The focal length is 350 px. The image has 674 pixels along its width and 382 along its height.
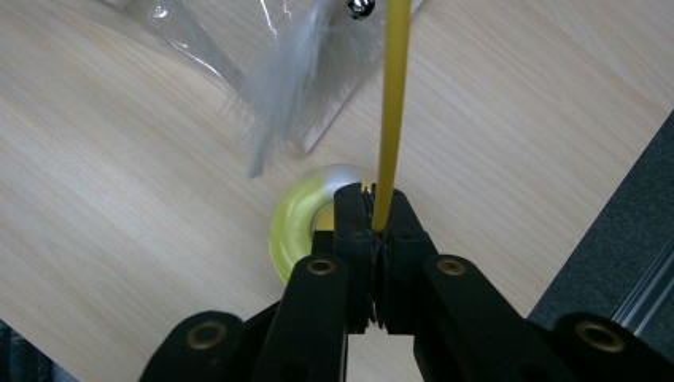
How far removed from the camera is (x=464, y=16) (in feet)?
0.99

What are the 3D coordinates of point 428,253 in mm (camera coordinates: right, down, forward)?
(21, 15, 80)

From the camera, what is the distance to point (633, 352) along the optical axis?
5.3 cm

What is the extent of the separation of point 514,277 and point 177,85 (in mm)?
323

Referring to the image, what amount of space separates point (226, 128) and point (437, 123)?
17.7 cm

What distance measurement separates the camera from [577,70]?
30.5 cm

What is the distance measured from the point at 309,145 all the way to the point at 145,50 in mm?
159

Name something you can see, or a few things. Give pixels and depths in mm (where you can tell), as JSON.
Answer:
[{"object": "feather", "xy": [285, 88], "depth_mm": 290}, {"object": "wand", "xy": [391, 102]}, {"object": "small bell", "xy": [358, 7]}]

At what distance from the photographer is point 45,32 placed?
0.28m

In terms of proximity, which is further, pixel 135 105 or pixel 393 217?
pixel 135 105

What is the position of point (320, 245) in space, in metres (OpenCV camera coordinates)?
(-0.004, 0.015, 0.095)

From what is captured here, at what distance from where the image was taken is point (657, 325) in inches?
37.90

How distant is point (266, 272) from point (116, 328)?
12.4 centimetres

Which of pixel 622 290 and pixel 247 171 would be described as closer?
pixel 247 171

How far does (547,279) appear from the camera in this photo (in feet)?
0.94

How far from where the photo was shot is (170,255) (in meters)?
0.28

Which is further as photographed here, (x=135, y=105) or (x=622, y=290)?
(x=622, y=290)

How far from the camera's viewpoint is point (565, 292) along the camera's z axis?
0.96 meters
